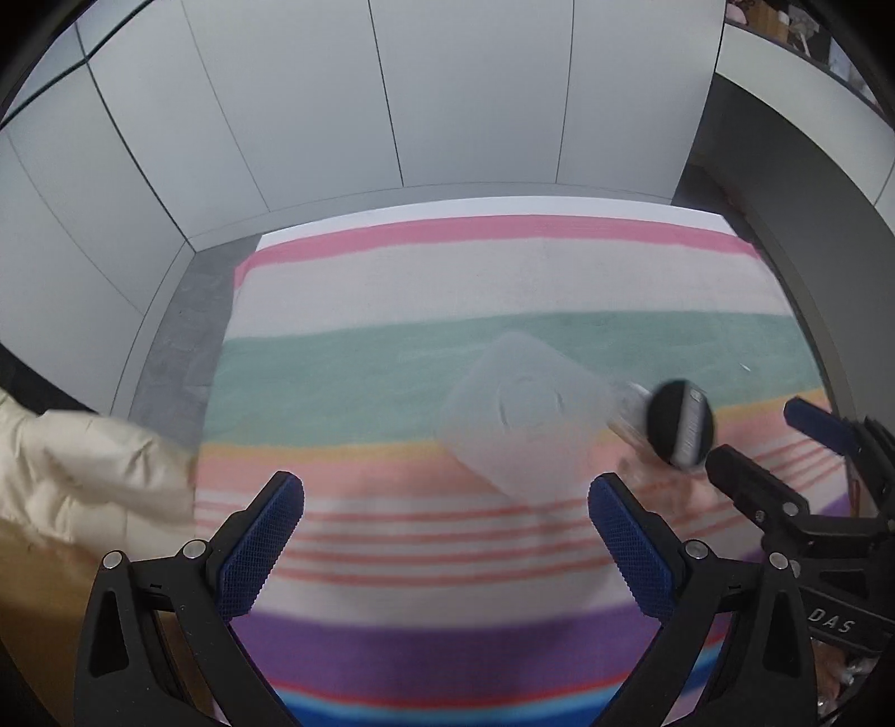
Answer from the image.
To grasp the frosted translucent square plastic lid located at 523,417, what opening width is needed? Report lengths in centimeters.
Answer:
approximately 7.4 centimeters
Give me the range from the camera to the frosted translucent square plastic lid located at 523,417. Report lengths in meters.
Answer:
approximately 0.163 meters
